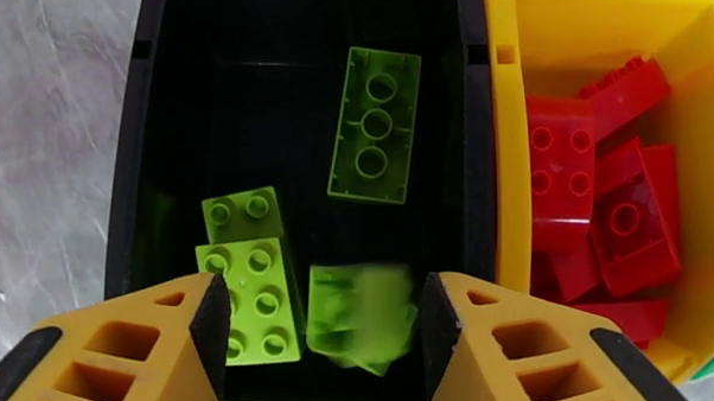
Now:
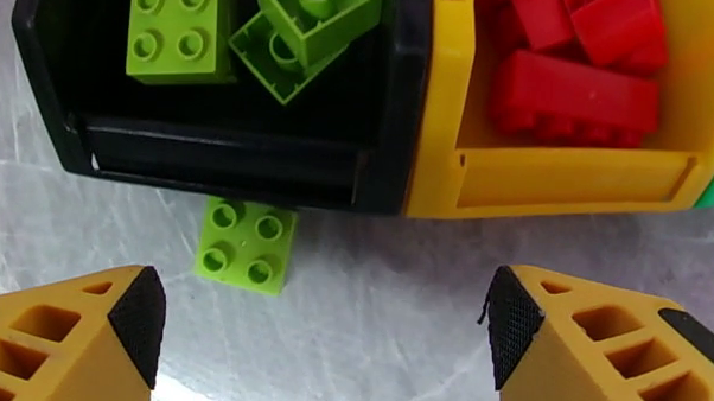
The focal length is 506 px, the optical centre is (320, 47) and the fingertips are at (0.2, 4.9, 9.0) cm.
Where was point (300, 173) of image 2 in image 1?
out of view
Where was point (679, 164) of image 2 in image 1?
[678, 363]
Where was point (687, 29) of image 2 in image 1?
[700, 252]
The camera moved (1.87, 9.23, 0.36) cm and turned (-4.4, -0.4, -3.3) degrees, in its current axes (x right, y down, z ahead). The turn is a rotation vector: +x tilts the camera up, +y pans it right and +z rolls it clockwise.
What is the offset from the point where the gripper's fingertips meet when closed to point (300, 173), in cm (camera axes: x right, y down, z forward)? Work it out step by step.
Match in image 1: out of view, so can't triangulate
Estimated depth ~ 14.9 cm
Right of the camera = (x - centre x) * depth / focal length = (300 - 320) * 14.9 / 506 = -0.6 cm
Down from the camera = (y - centre y) * depth / focal length = (173 - 47) * 14.9 / 506 = 3.7 cm
Offset = (right, down, depth) - fingertips = (-0.6, 3.7, 14.9) - (0.2, 4.9, 9.0) = (-0.8, -1.2, 5.9) cm
Is that point where the fingertips would close? no
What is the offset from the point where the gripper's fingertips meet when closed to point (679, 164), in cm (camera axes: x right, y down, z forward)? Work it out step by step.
Match in image 1: (678, 363)
Lens distortion: too large to triangulate
Estimated depth ~ 13.8 cm
Right of the camera ~ 12.7 cm
Down from the camera ~ 4.1 cm
Offset = (right, down, depth) - fingertips = (12.7, 4.1, 13.8) - (0.2, 4.9, 9.0) = (12.5, -0.8, 4.8) cm
Is that point where the fingertips would close? no
